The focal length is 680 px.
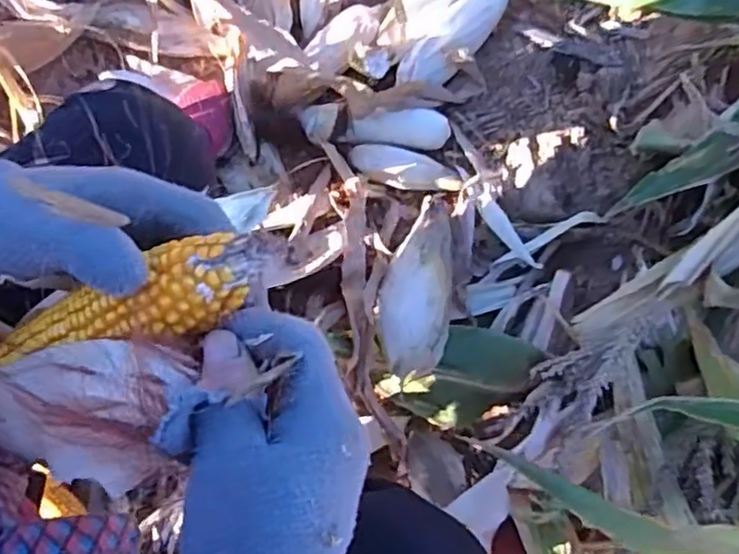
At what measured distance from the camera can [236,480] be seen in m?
0.24

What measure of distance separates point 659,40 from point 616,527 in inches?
27.90

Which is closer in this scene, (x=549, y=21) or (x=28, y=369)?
(x=28, y=369)

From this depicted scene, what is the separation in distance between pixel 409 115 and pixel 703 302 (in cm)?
39.3

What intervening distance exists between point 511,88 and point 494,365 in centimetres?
37.3

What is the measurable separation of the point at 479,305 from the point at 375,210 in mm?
177

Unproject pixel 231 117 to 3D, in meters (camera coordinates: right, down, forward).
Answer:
(-0.173, -0.200, 0.838)

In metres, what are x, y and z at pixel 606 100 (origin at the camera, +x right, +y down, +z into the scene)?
(0.307, -0.233, 0.948)

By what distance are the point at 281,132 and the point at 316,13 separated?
0.17m

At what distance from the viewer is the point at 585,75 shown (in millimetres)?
955

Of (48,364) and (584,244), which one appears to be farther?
(584,244)

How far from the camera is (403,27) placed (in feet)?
2.91

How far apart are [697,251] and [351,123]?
0.40 m

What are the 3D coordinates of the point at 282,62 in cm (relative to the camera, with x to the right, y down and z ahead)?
(-10.7, -26.1, 82.1)

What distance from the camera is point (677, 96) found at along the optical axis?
1004mm

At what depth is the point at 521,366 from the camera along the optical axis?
0.81 m

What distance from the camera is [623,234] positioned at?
3.082 ft

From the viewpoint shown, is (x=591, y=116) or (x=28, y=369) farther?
(x=591, y=116)

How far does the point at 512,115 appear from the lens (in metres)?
0.92

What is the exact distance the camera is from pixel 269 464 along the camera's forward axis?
244 millimetres

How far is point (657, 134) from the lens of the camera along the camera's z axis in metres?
0.91

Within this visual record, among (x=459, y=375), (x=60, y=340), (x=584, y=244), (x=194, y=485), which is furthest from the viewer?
(x=584, y=244)

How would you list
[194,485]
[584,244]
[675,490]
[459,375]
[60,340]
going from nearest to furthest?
[194,485] < [60,340] < [675,490] < [459,375] < [584,244]
